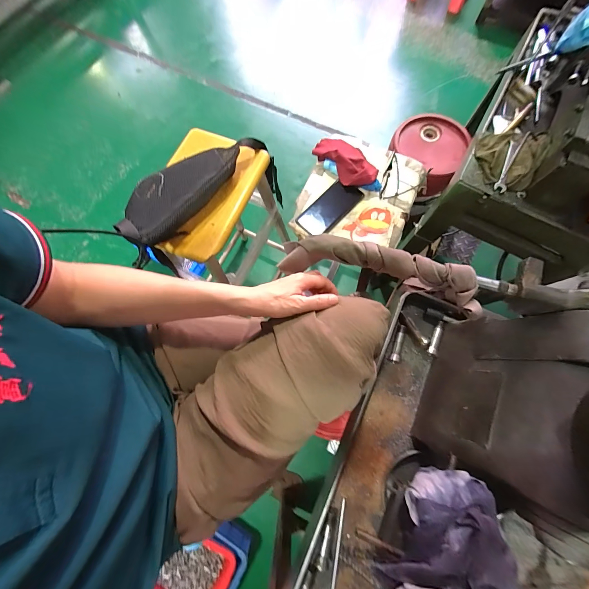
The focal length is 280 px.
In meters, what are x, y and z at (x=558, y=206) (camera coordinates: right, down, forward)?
(0.558, -0.186, 0.582)

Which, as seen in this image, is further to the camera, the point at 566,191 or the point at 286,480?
the point at 286,480

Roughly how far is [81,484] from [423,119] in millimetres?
1427

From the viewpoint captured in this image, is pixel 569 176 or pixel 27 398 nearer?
pixel 27 398

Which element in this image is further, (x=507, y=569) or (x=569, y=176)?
(x=569, y=176)

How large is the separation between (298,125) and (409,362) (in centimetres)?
158.6

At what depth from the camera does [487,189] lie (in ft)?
2.03

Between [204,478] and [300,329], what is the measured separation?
0.20 metres

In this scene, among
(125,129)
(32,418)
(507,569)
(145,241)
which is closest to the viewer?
(32,418)

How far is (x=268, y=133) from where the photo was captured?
5.383 feet

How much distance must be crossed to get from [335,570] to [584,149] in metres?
0.87

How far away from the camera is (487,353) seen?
408mm

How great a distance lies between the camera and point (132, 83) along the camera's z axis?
6.153 ft

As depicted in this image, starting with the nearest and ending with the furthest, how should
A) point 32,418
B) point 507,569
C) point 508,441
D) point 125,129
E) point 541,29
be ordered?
point 32,418 < point 507,569 < point 508,441 < point 541,29 < point 125,129

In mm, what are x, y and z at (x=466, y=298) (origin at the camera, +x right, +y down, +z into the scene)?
(211, 5, 339)

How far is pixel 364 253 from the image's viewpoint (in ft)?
1.21

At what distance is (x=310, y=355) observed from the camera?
313mm

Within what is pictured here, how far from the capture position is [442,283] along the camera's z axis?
360 millimetres

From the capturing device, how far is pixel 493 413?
35.7 centimetres

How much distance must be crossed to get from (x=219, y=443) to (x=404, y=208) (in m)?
0.60

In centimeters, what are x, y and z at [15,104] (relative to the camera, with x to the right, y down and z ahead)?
(-186.1, -126.8, 183.5)

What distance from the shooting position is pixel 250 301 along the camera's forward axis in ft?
1.10

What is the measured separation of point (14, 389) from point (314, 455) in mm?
1077
